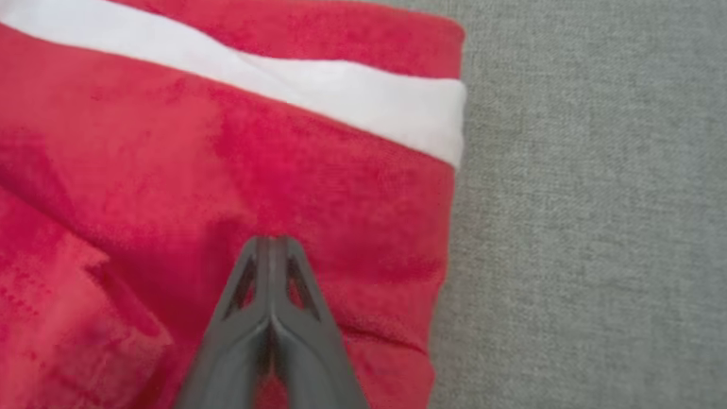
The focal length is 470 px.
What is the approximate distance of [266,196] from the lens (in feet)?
0.32

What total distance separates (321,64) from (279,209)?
0.04m

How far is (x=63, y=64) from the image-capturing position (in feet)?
0.32

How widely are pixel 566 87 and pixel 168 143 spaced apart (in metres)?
0.11

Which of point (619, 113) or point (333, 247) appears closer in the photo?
point (333, 247)

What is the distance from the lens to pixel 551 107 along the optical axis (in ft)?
0.44

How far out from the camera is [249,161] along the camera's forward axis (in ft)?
0.33

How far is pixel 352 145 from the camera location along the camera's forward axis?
0.335 ft

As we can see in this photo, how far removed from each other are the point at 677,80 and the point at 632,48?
1.5 cm

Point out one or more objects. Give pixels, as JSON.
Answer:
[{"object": "red folded garment", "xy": [60, 239]}, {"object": "white band", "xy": [249, 75]}]

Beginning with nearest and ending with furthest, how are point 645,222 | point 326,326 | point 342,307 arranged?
point 326,326
point 342,307
point 645,222

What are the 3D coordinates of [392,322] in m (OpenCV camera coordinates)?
(0.005, 0.024, 0.095)

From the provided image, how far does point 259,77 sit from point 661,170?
10.2 cm

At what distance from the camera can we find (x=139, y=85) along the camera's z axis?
0.10 meters

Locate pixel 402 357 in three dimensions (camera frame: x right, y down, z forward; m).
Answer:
(0.007, 0.030, 0.094)

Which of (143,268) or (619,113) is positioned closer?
(143,268)

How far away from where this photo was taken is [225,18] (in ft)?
0.36

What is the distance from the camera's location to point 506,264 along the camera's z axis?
0.386ft
